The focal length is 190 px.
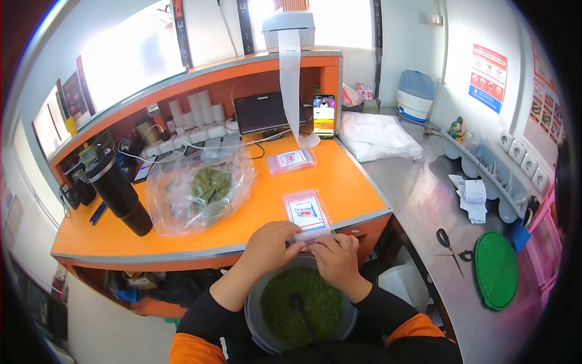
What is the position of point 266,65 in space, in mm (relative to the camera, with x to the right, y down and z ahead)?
(-57, -370, 490)

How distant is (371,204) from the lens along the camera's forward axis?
780 millimetres

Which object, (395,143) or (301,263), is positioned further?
(395,143)

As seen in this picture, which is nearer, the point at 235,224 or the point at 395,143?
the point at 235,224

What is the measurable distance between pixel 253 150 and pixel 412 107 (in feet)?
3.084

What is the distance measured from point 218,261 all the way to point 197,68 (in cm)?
79.9

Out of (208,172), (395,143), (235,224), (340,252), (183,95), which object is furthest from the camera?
(183,95)

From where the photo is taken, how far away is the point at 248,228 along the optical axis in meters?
0.407

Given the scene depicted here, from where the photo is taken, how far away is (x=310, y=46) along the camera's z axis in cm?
48.4

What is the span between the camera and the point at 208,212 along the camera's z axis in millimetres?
383

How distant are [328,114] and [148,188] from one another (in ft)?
1.903

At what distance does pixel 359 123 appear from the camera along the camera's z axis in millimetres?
655

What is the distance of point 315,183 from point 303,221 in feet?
0.916

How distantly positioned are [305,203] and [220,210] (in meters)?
0.189

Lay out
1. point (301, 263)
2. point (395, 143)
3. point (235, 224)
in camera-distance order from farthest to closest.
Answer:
point (395, 143) > point (301, 263) > point (235, 224)

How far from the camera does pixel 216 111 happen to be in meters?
0.763

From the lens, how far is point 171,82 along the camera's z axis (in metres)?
0.417

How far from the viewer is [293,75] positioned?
1.569 ft

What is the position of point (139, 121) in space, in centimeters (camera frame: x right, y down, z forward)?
(-71.0, -30.9, 66.2)

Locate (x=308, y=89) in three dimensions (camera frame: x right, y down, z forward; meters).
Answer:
(0.097, -0.405, 0.708)

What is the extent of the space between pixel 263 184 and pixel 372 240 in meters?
0.341

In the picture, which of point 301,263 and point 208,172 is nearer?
point 208,172

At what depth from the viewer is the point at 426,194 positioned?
0.452 meters
